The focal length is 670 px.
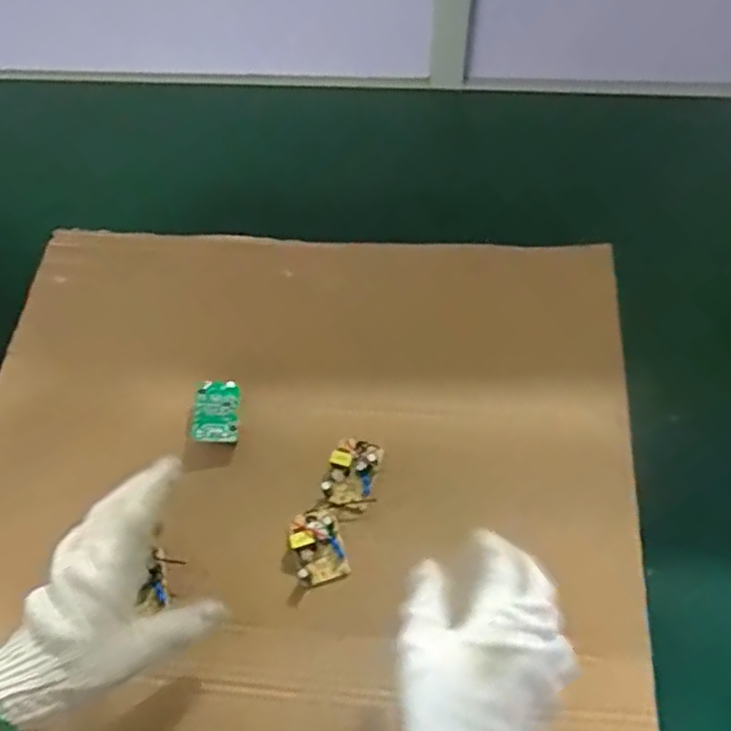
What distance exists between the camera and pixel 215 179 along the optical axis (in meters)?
1.222

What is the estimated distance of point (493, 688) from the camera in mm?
330

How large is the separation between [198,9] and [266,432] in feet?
2.795

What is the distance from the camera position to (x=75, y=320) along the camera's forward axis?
606 mm

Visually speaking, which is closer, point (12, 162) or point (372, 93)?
point (372, 93)

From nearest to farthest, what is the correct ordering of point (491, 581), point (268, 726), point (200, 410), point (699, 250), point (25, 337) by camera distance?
point (491, 581), point (268, 726), point (200, 410), point (25, 337), point (699, 250)

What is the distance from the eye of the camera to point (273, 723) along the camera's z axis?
43.3cm

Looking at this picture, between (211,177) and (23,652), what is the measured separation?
3.346ft

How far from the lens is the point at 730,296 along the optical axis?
0.738 meters

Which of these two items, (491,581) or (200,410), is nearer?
(491,581)

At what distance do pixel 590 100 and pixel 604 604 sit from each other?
1.981ft

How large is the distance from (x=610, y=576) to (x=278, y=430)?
0.895 feet

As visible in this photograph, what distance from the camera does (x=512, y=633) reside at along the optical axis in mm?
338

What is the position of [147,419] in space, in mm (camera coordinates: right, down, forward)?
(-208, 51, 636)

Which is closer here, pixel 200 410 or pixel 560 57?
pixel 200 410

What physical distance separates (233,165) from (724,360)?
2.964ft

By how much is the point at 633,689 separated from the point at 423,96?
684 millimetres

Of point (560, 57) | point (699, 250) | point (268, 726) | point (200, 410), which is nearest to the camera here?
point (268, 726)

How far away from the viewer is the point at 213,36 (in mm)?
1153

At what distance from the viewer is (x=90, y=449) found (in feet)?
2.050

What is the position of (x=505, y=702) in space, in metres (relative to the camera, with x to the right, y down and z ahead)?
(0.070, 0.168, 0.332)

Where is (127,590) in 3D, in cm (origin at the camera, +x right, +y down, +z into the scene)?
(-14.1, 13.3, 39.4)

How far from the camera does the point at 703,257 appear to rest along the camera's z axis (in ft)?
2.399
